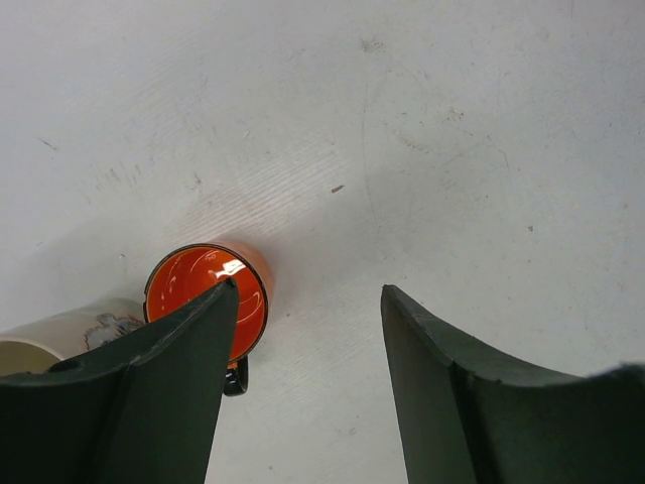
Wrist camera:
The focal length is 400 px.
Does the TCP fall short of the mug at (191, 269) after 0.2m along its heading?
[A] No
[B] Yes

A

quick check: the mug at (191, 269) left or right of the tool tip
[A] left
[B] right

A

